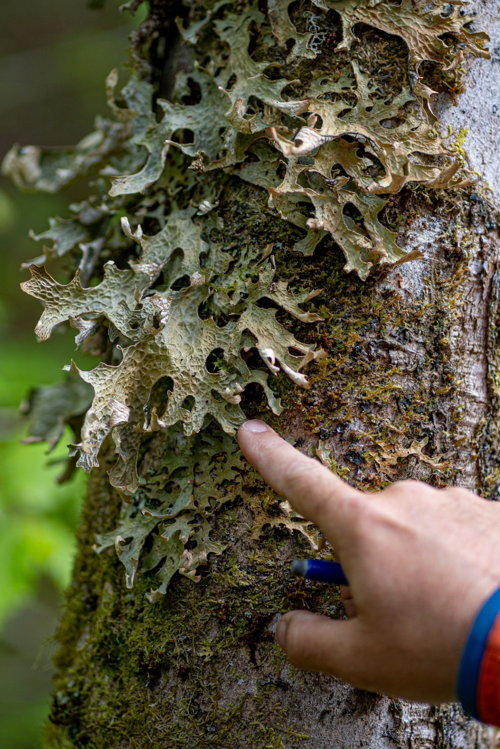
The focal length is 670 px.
I need to know if the blue pen at pixel [319, 571] is closer than 700mm to the camera.
=> yes
Is it pixel [417, 503] or pixel [154, 352] that's farther from the camera?
=> Pixel [154, 352] is further away.
How much distance separates the camera from pixel [227, 69]?
=> It's roughly 478mm from the lens.
how far apart the blue pen at pixel [319, 571] and pixel [417, 503]
=> About 63mm.
How far from the camera would you say pixel [225, 240] is?
=> About 460mm.
